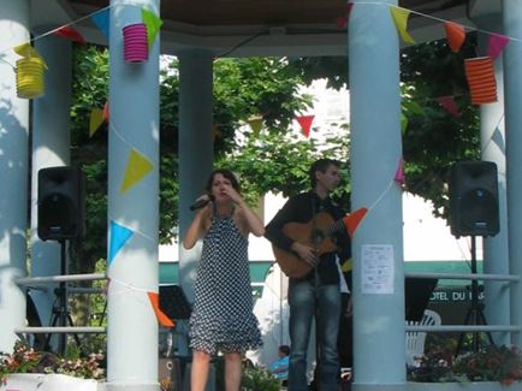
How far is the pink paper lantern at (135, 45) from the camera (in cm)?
831.2
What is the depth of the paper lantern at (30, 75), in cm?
925.0
